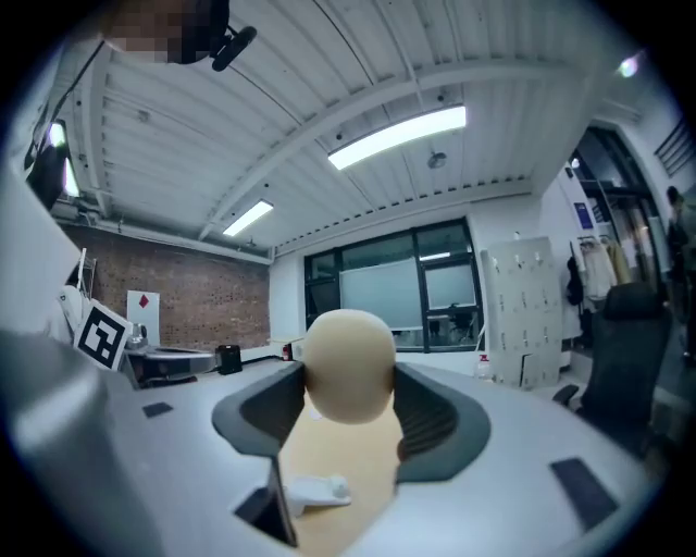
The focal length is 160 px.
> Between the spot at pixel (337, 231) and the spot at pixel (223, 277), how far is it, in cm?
The distance of the spot at pixel (223, 277) from the spot at pixel (337, 231) is about 259.3 cm.
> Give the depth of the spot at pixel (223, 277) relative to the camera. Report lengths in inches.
The spot at pixel (223, 277) sits 116.6 in from the camera.
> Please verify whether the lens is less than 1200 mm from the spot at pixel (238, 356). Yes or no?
no
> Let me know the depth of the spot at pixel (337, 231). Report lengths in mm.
The distance from the camera to the spot at pixel (337, 231) is 3009 mm.
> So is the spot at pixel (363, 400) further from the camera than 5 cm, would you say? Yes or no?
yes
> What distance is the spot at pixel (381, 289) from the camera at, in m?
The spot at pixel (381, 289) is at a depth of 2.923 m.
